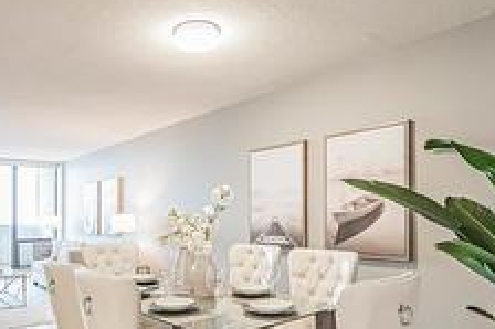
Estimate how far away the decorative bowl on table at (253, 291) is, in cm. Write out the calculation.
Opposite edges: (230, 291), (271, 291)
Actual size ≈ 25.1 cm
Size in pixels = 271 - 230 = 41 px
Focal length ≈ 400 px
Depth = focal length · actual size / size in pixels = 400 · 25.1 / 41 = 244.9 cm
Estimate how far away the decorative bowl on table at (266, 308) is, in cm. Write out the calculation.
Opposite edges: (243, 307), (295, 307)
Actual size ≈ 26.9 cm
Size in pixels = 295 - 243 = 52 px
Depth = focal length · actual size / size in pixels = 400 · 26.9 / 52 = 206.9 cm
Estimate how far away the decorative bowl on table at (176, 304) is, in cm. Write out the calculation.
Opposite edges: (150, 304), (196, 304)
Actual size ≈ 24.4 cm
Size in pixels = 196 - 150 = 46 px
Depth = focal length · actual size / size in pixels = 400 · 24.4 / 46 = 212.2 cm
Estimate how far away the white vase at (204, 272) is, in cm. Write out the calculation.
Opposite edges: (201, 251), (205, 299)
Actual size ≈ 29.2 cm
Size in pixels = √((205 - 201)² + (299 - 251)²) = 48 px
Depth = focal length · actual size / size in pixels = 400 · 29.2 / 48 = 243.3 cm
